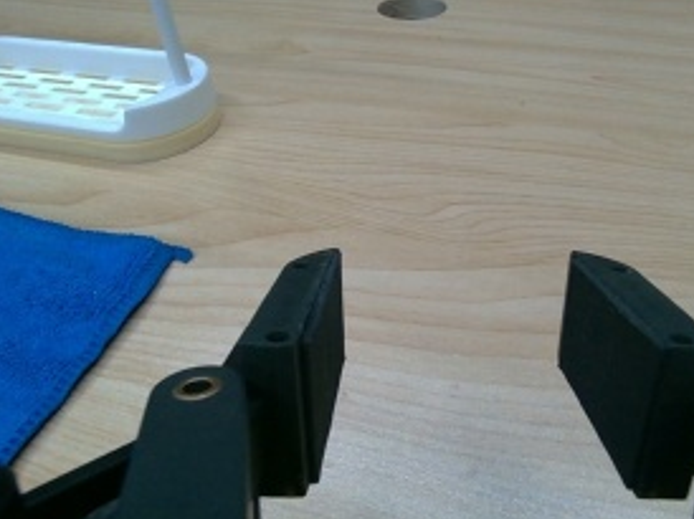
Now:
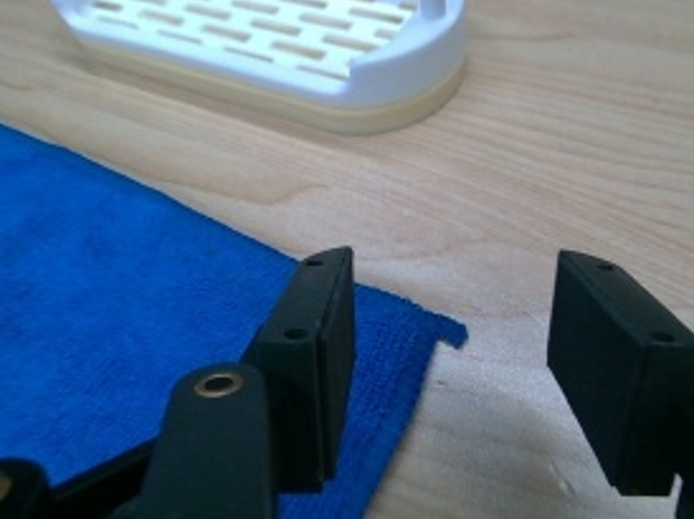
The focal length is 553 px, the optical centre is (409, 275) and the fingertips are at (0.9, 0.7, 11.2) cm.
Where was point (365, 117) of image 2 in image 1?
[141, 148]
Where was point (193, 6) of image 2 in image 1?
[21, 92]
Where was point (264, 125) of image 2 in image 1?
[69, 162]
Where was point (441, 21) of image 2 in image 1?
[189, 84]
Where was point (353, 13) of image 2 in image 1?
[141, 92]
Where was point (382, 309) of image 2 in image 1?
[134, 245]
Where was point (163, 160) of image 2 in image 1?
out of view
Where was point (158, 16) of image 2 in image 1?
out of view
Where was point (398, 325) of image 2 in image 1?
[144, 251]
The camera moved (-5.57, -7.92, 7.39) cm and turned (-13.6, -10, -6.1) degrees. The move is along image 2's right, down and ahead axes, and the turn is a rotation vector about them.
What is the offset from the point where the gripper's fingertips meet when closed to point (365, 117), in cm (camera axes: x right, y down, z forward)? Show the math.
In image 1: (141, 148)
Lens distortion: small
Without the rotation = (141, 148) rotated by (13.6, 10, 6.1) degrees = (256, -12)
Parallax in y = -12 − 117 = -129 px
Pixels from centre = -12 − 275 = -287 px
Depth = (focal length × move down − pixels from centre × move ahead) ÷ parallax = (553 × (-7.92) − (-287) × 7.39) ÷ (-129) = (-4379.76 − (-2120.93)) ÷ (-129) = -2258.83 ÷ (-129) = 17.5 cm
Right of the camera = (x − centre x) × depth ÷ focal length = (365 − 409) × 17.5 ÷ 553 = -1.4 cm
Down from the camera = (y − centre y) × depth ÷ focal length = (117 − 275) × 17.5 ÷ 553 = -5.0 cm
From the fingertips = (right, down, depth) − fingertips = (-1.4, -5.0, 17.5) − (0.9, 0.7, 11.2) = (-2.3, -5.7, 6.3) cm
Between the fingers? no
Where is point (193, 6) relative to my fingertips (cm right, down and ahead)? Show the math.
In image 1: (21, 92)
Lens distortion: small
Without the rotation = (21, 92) rotated by (13.6, 10, 6.1) degrees = (143, -79)
Parallax in y = -79 − 6 = -85 px
Pixels from centre = -79 − 275 = -354 px
Depth = (focal length × move down − pixels from centre × move ahead) ÷ parallax = (553 × (-7.92) − (-354) × 7.39) ÷ (-85) = (-4379.76 − (-2616.06)) ÷ (-85) = -1763.7 ÷ (-85) = 20.7 cm
Right of the camera ≈ -8.2 cm
Down from the camera ≈ -10.2 cm
From the fingertips = (right, down, depth) − fingertips = (-8.2, -10.2, 20.7) − (0.9, 0.7, 11.2) = (-9.1, -10.9, 9.5) cm
Between the fingers? no
